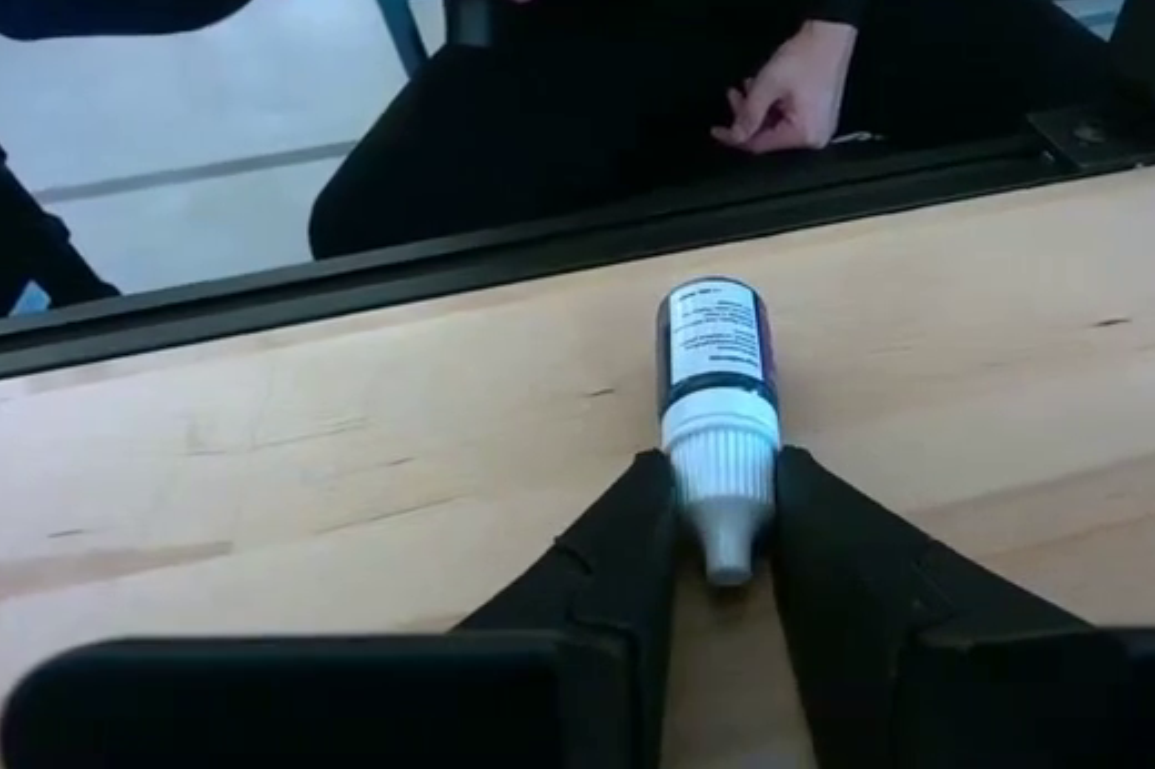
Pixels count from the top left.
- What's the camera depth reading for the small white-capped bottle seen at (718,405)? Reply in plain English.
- The range from the camera to the small white-capped bottle seen at (718,405) is 10 cm.
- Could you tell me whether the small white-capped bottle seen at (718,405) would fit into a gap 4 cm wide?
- yes
